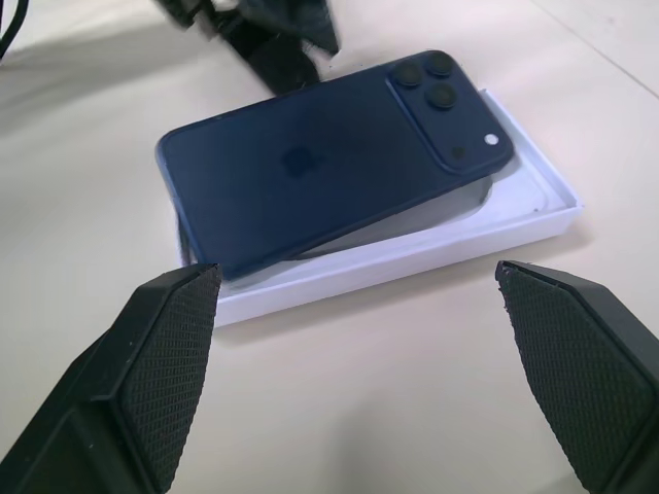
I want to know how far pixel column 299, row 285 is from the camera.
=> 6.4 inches
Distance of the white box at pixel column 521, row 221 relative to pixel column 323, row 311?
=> 3.8 inches
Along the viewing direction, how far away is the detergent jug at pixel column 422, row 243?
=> Not found
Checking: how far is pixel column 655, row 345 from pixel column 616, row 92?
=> 10.2 inches
